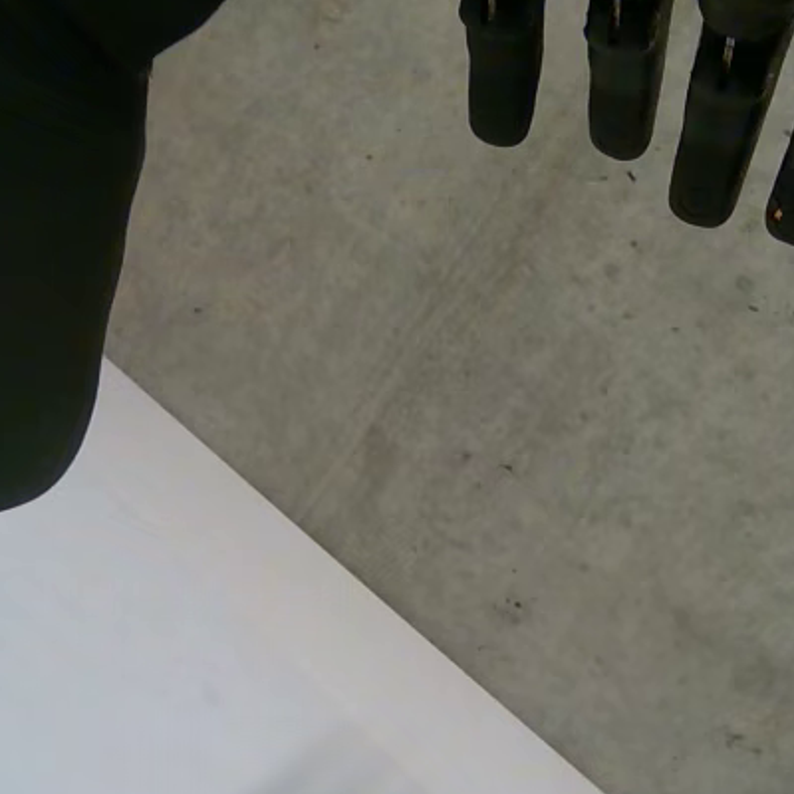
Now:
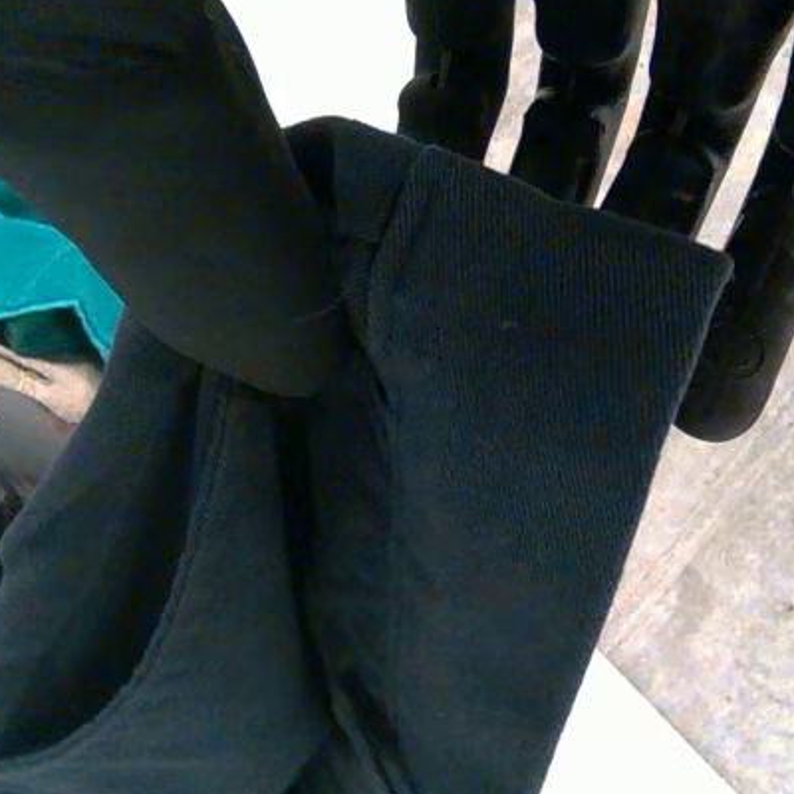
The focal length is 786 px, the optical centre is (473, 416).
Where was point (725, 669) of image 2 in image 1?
[411, 524]
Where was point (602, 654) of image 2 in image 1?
[295, 522]
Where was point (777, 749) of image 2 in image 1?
[458, 588]
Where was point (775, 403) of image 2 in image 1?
[447, 259]
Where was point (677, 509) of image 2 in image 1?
[360, 370]
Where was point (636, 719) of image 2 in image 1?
[324, 578]
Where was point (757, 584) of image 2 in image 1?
[436, 437]
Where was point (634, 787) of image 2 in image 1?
[309, 636]
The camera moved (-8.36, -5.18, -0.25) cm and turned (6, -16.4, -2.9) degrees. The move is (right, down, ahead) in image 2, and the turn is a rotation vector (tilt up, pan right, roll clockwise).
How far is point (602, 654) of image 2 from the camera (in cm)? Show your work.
Same point in image 1: (295, 522)
Lens distortion: small
Corrected for the turn = (295, 522) rotated by (-6, 16.4, 2.9) degrees = (515, 601)
Shift in x = 515 - 602 = -87 px
Pixels from centre = 515 - 473 = 42 px
Depth = (focal length × move right - pixels from centre × move ahead) / shift = (786 × (-8.36) - 42 × (-0.25)) / (-87) = (-6570.96 - (-10.5)) / (-87) = -6560.46 / (-87) = 75.4 cm
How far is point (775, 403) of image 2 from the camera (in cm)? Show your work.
Same point in image 1: (447, 259)
Lens distortion: small
Corrected for the turn = (447, 259) rotated by (-6, 16.4, 2.9) degrees = (681, 345)
Shift in x = 681 - 775 = -94 px
Pixels from centre = 681 - 473 = 208 px
Depth = (focal length × move right - pixels from centre × move ahead) / shift = (786 × (-8.36) - 208 × (-0.25)) / (-94) = (-6570.96 - (-52)) / (-94) = -6518.96 / (-94) = 69.4 cm
